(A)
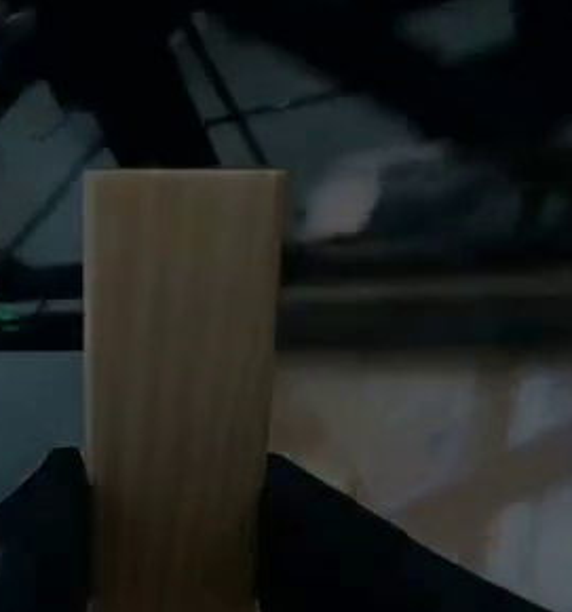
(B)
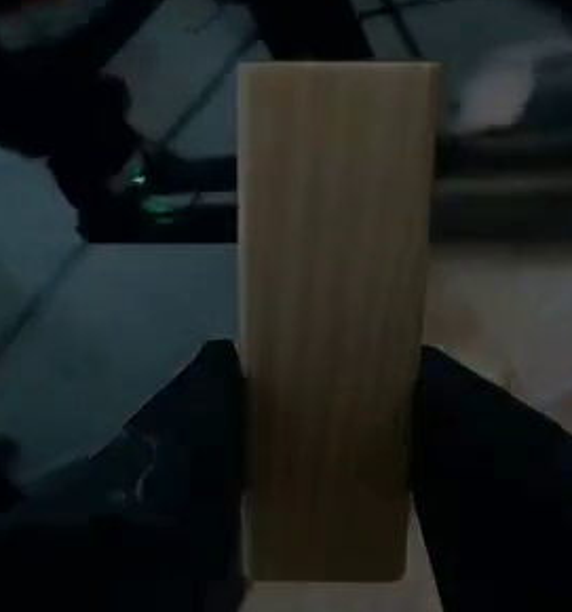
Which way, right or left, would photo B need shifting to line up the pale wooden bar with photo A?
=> Left.
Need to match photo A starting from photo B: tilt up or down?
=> Up.
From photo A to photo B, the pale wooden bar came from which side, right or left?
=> Left.
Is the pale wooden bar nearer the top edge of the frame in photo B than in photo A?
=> Yes.
